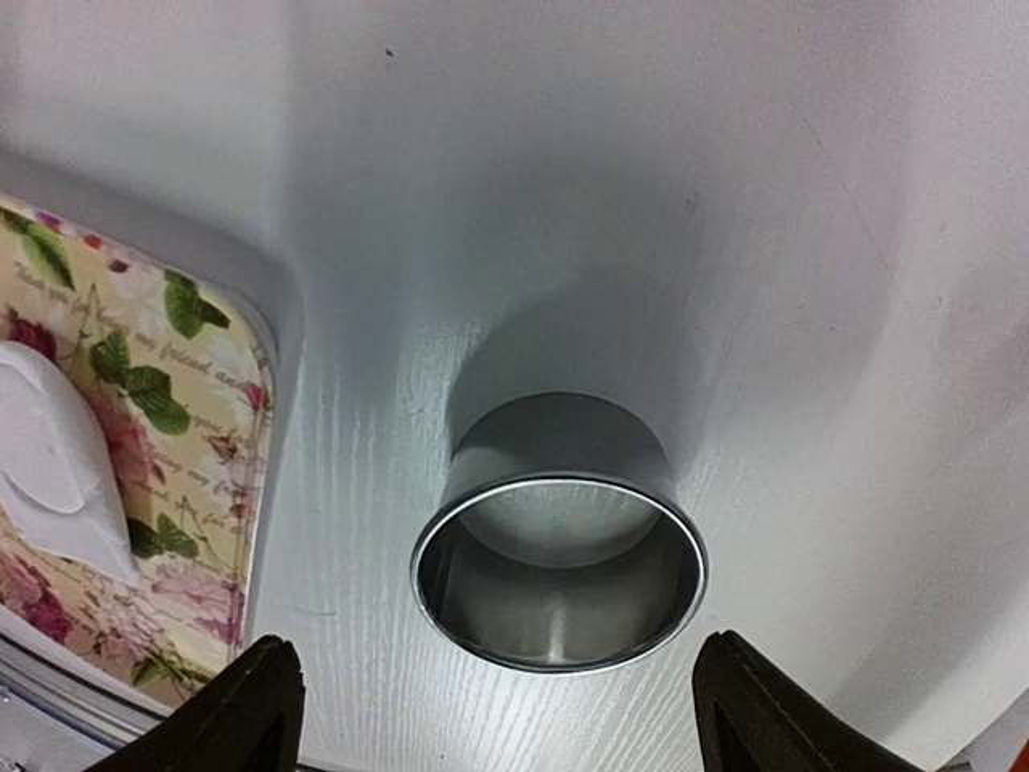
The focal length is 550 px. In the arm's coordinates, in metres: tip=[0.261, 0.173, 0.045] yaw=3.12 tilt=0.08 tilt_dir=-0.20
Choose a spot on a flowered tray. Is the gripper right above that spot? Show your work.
Flowered tray: at (163, 357)
Spot straight below the gripper: (526, 505)
Error right in the image: about -0.093 m
Error up in the image: about 0.040 m
Image right, in the arm's axes = (cos(yaw), sin(yaw)) = (cos(3.12), sin(3.12)) = (-1.000, 0.022)
Image up, in the arm's axes = (-sin(yaw), cos(yaw)) = (-0.022, -1.000)
Move = error right * image right + error up * image up = -0.093 * (-1.000, 0.022) + 0.040 * (-0.022, -1.000) = (0.092, -0.042) m
New position = tip + move = (0.261, 0.173) + (0.092, -0.042) = (0.353, 0.131) m
Distance to move = sqrt(0.092^2 + (-0.042)^2) = 0.101 m
Lined up (within 0.02 m)? 0.101 >= 0.02, so no
